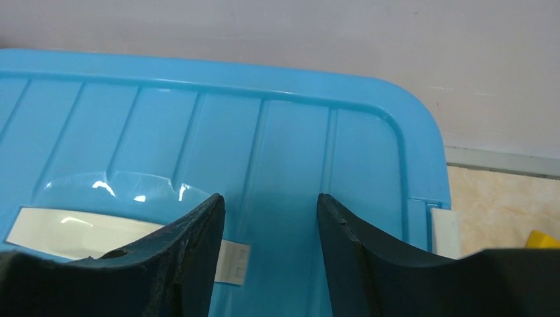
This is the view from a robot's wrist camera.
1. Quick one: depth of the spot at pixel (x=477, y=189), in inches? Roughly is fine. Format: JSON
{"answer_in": 13}
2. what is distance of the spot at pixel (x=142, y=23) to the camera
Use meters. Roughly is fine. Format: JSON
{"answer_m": 0.26}
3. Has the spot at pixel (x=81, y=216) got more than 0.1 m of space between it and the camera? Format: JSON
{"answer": true}
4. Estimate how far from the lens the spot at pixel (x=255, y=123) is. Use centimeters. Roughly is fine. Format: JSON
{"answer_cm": 17}
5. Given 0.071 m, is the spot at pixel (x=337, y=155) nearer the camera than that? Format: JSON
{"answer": false}
